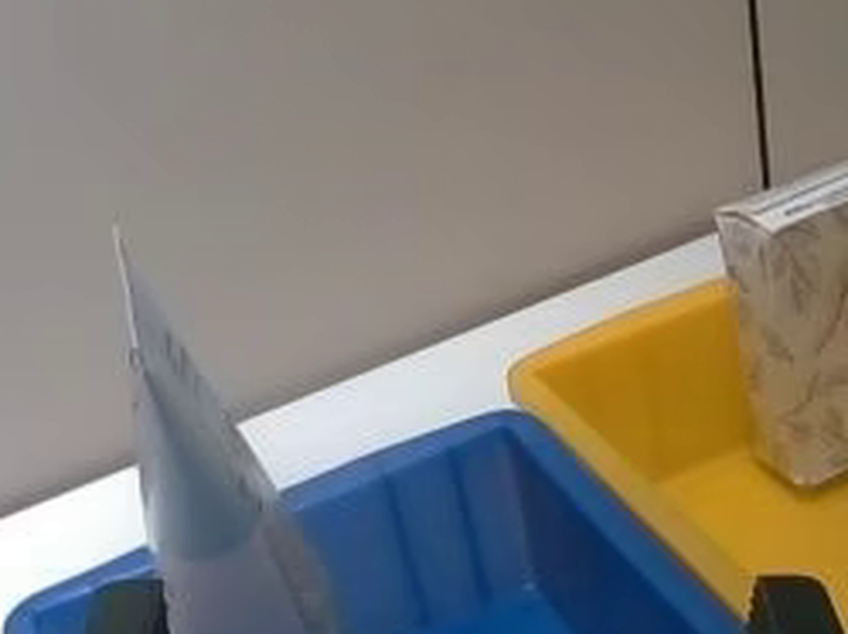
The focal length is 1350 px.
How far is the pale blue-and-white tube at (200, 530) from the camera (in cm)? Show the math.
Physical size ~ 3.6 cm
Edge pixels: (150, 548), (282, 501)
Size in the image = sqrt((282 - 150)**2 + (548 - 501)**2) = 140 px
Distance = focal length * physical size / size in the image = 1350 * 3.6 / 140 = 34.7 cm
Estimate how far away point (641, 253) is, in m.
0.677
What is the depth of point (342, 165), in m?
0.593
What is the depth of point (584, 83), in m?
0.618
